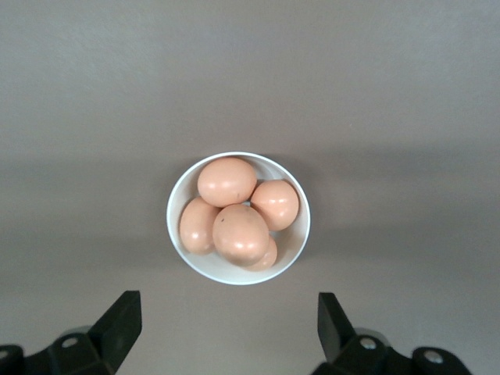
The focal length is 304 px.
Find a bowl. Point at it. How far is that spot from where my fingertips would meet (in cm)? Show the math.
Where the fingertips would meet: pixel (232, 299), depth ≈ 16.4 cm
Bowl: pixel (238, 274), depth ≈ 27.2 cm
Forward = object depth - fingertip depth = 27.2 - 16.4 = 10.8 cm
Right of the fingertips ≈ -0.1 cm
Down from the fingertips ≈ 1.7 cm
Total distance = √(forward² + right² + down²) = √(10.8² + (-0.1)² + 1.7²) = 10.9 cm
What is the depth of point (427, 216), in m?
0.29
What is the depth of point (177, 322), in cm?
33.8
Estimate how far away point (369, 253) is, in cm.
30.7
